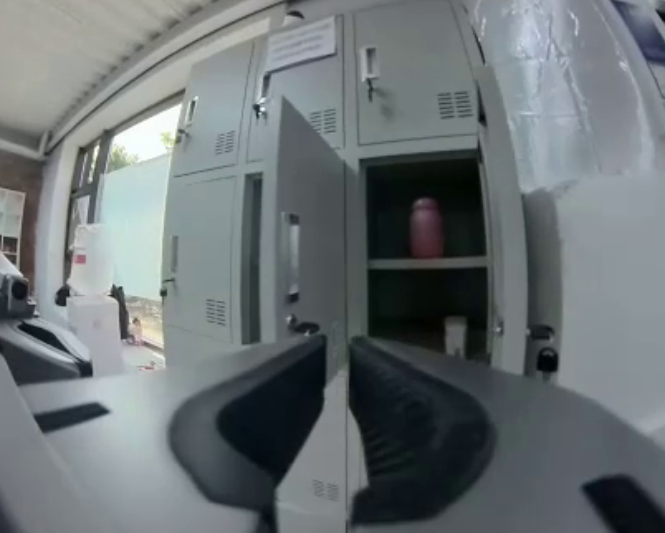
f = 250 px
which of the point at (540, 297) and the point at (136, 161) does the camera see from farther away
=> the point at (136, 161)
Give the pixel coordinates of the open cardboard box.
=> can't see any open cardboard box
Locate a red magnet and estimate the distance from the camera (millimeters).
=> no red magnet visible
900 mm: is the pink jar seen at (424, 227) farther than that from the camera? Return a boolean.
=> false
